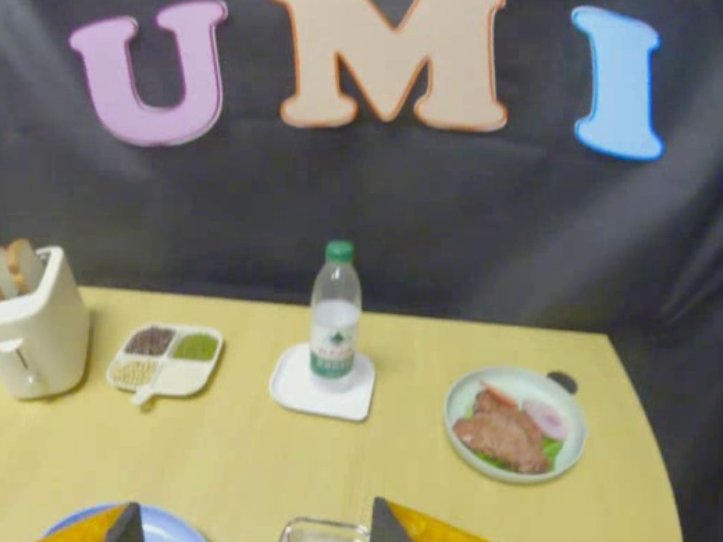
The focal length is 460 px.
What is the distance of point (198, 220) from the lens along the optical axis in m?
0.745

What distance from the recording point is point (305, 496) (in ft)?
1.380

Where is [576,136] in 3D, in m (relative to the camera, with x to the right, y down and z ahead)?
(0.334, -0.239, 0.612)

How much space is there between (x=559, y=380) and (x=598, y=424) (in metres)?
0.101

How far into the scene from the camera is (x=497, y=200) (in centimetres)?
67.9

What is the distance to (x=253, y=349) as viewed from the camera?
652 mm

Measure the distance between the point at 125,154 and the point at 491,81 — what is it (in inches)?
23.58

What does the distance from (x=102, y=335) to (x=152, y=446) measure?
0.296 metres

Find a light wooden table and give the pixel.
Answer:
(252,455)

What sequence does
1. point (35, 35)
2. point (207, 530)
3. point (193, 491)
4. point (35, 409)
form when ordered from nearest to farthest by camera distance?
point (207, 530)
point (193, 491)
point (35, 409)
point (35, 35)

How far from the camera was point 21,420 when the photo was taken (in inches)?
18.13

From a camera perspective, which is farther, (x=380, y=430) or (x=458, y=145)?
(x=458, y=145)

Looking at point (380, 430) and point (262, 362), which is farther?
point (262, 362)

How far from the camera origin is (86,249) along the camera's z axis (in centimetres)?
79.3

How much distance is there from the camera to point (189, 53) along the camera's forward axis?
591 mm

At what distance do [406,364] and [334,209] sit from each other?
0.964 feet

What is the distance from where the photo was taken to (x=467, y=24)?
54.4 cm

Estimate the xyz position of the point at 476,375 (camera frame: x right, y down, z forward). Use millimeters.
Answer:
(158, 154, 585)
